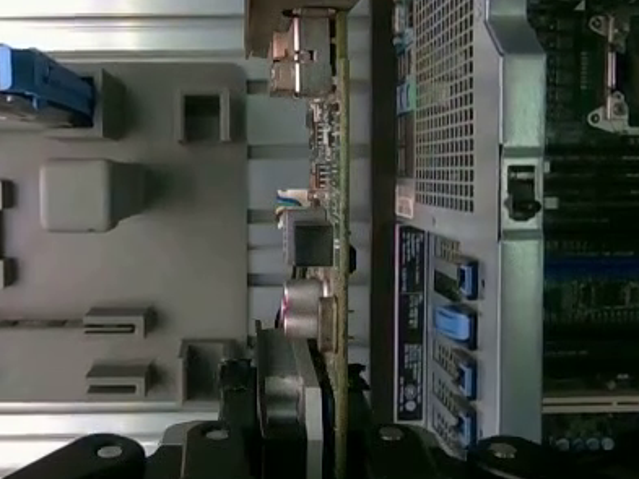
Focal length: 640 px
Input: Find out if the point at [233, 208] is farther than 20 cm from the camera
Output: Yes.
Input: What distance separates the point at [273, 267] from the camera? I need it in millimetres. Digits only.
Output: 398
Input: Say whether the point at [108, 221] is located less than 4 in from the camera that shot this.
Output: No.
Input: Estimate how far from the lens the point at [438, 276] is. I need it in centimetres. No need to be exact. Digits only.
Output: 37
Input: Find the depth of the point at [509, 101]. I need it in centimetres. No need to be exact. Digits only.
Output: 23
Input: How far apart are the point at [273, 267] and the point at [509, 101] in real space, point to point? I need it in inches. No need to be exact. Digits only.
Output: 8
